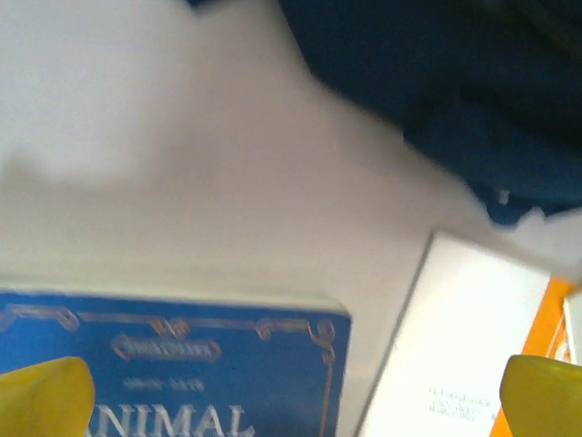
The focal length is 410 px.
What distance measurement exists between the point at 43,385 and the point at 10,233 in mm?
94

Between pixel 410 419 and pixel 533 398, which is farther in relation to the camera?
pixel 410 419

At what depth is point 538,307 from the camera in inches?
8.50

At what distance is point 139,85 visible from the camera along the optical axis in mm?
154

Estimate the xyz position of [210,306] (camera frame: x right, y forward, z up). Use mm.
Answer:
(-31, 155, -34)

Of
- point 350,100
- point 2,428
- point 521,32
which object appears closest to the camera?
point 2,428

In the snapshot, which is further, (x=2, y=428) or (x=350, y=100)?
(x=350, y=100)

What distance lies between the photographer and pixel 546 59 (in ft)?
0.436

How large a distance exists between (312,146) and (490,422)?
179 millimetres

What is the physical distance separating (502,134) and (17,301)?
18.0cm

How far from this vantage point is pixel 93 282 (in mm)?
158

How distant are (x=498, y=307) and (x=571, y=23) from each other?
0.135m

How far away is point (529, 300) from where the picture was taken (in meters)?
0.214

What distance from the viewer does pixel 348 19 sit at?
14.0 centimetres

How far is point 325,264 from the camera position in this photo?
18.2cm

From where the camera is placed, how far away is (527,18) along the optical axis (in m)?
0.130

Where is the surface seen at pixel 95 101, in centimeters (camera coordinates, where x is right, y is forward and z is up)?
(-7.3, 15.0, 4.3)

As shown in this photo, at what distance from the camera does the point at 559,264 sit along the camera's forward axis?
217mm

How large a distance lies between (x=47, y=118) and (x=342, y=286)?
137 millimetres

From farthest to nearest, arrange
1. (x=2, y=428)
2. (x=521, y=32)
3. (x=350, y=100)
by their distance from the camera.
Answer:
(x=350, y=100) → (x=521, y=32) → (x=2, y=428)

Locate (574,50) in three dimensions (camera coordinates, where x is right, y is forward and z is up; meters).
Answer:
(0.092, 0.133, 0.055)

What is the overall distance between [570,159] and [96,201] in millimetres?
177

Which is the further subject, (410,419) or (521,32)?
(410,419)
